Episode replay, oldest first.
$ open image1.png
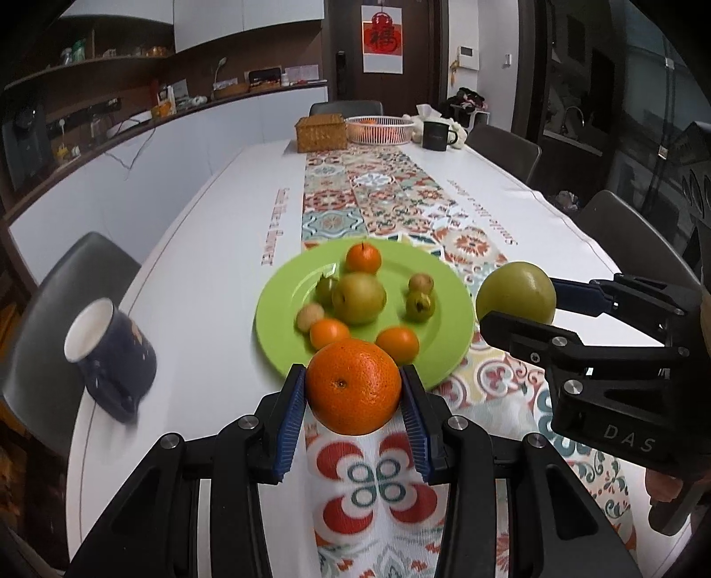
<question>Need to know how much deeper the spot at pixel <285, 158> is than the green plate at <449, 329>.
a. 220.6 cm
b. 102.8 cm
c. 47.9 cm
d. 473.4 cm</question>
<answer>c</answer>
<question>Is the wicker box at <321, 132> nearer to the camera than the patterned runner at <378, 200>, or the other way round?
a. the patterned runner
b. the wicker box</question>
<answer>a</answer>
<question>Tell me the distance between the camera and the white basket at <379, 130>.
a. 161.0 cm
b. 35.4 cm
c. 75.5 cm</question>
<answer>c</answer>
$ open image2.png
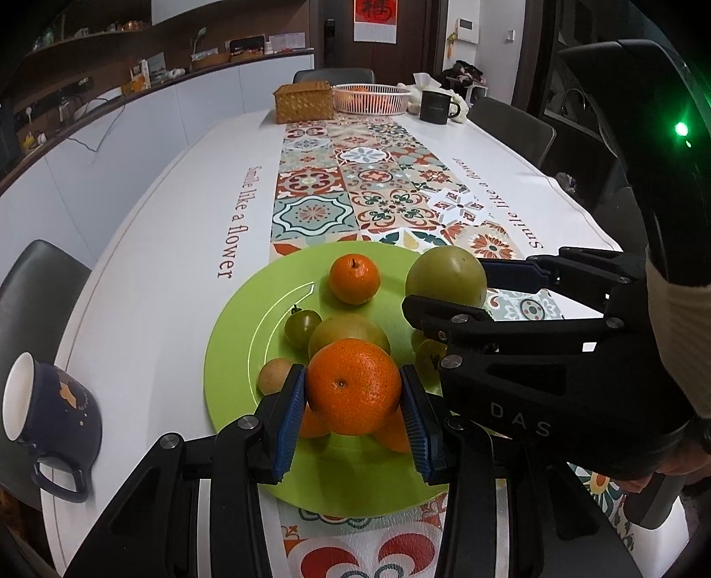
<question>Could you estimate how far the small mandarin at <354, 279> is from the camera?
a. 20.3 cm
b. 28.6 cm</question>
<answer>a</answer>
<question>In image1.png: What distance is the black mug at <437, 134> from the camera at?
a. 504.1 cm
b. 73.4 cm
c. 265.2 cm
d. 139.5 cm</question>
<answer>b</answer>
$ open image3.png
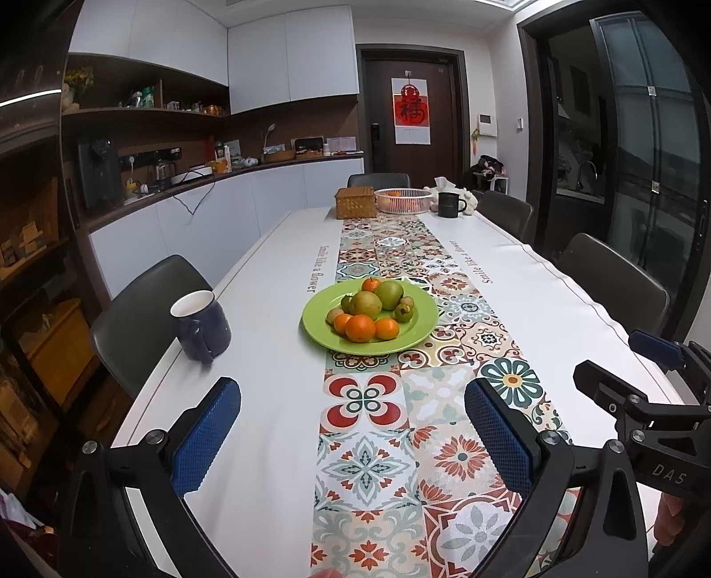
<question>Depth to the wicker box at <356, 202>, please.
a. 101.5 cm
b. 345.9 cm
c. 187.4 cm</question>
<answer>a</answer>
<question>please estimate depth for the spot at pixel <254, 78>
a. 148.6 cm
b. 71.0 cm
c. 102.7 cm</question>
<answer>a</answer>
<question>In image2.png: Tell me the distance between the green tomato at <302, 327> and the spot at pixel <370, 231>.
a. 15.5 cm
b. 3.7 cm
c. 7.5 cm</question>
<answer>a</answer>
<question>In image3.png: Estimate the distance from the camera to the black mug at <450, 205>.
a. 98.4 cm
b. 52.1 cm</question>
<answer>a</answer>
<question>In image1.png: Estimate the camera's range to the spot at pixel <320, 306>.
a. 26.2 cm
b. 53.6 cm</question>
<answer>a</answer>
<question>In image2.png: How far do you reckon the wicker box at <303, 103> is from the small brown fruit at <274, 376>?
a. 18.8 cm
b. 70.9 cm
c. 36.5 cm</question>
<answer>b</answer>
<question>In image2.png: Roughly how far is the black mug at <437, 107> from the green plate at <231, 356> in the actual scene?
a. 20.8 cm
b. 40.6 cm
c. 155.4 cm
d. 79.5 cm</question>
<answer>d</answer>
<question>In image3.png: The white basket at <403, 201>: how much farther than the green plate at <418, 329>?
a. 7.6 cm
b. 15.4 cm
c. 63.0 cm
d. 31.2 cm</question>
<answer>c</answer>
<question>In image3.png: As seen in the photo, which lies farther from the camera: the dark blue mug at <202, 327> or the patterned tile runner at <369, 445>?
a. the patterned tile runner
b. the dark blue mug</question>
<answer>b</answer>
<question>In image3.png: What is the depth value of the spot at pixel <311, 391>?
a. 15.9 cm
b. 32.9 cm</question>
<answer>b</answer>
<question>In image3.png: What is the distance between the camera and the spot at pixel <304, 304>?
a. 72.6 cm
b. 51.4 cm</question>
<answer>b</answer>
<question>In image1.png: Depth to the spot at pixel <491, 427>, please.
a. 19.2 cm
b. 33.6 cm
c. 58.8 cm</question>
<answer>a</answer>
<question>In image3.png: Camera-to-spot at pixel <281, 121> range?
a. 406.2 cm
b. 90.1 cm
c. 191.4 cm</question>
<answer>c</answer>
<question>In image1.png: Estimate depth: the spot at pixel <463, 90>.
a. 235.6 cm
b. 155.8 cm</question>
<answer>b</answer>
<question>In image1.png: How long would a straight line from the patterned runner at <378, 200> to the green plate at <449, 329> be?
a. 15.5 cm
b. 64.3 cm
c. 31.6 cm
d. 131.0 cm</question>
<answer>c</answer>
